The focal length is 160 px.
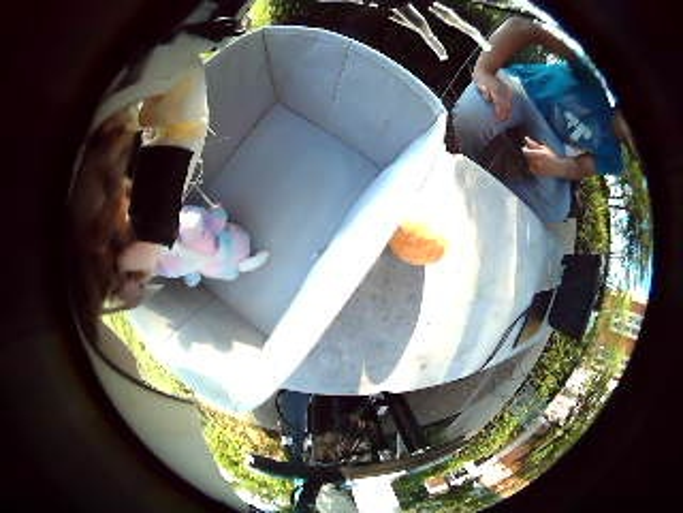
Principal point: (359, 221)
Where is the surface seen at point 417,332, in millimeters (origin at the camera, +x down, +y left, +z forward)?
(191, -122, 283)

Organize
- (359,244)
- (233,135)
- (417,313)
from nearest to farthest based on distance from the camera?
(359,244) < (233,135) < (417,313)

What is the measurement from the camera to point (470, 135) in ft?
1.27

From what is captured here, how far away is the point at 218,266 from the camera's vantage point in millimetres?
157

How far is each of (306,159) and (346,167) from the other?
0.207 feet

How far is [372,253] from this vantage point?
90 mm

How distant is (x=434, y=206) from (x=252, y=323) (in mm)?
376

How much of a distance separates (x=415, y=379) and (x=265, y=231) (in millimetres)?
467

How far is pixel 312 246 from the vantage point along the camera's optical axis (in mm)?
229

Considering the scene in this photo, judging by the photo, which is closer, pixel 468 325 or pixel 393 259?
pixel 393 259

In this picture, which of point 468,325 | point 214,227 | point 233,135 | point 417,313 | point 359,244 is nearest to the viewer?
point 359,244

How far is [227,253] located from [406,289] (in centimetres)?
27.9

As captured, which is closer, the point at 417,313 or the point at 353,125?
the point at 353,125

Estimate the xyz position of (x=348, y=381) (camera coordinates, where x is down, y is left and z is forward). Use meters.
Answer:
(0.309, 0.017, 0.270)

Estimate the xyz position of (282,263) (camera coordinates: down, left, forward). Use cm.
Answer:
(4.0, 10.9, 22.3)

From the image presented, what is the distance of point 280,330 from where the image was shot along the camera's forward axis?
0.526 feet

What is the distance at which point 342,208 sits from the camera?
9.19 inches

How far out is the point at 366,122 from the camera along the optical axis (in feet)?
0.54

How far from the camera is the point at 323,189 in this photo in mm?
228

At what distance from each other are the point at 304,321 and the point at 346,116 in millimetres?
225

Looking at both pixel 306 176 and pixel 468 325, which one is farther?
pixel 468 325

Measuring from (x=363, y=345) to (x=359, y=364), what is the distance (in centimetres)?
5.3

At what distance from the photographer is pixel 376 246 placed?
0.09 m
